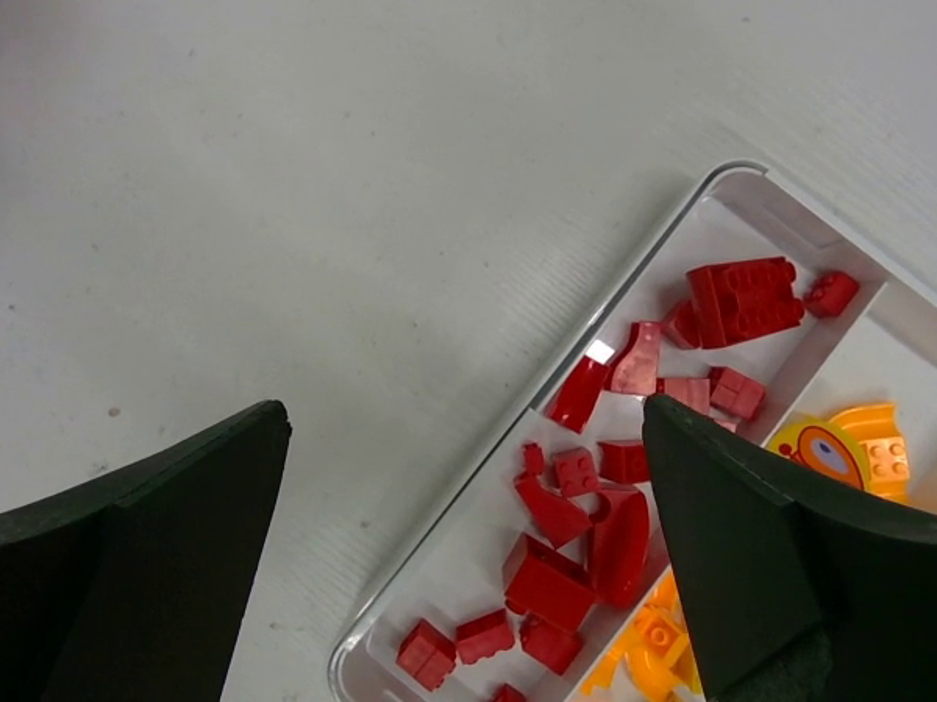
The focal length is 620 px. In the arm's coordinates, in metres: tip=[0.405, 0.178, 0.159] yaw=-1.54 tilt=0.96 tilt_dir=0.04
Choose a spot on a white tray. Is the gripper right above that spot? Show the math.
White tray: at (900, 347)
Where the gripper would land: (478, 400)
Offset right in the picture ~ 0.189 m
Offset up in the picture ~ 0.022 m
Picture right, in the arm's axes = (cos(yaw), sin(yaw)) = (cos(-1.54), sin(-1.54)) = (0.031, -1.000)
Picture up, in the arm's axes = (-sin(yaw), cos(yaw)) = (1.000, 0.031)
Move = offset right * picture right + offset up * picture up = 0.189 * (0.031, -1.000) + 0.022 * (1.000, 0.031) = (0.028, -0.188) m
Goal = tip + move = (0.405, 0.178) + (0.028, -0.188) = (0.433, -0.010) m
Length of the move = sqrt(0.028**2 + (-0.188)**2) = 0.190 m
Lined up (within 0.02 m)? 0.190 >= 0.02, so no
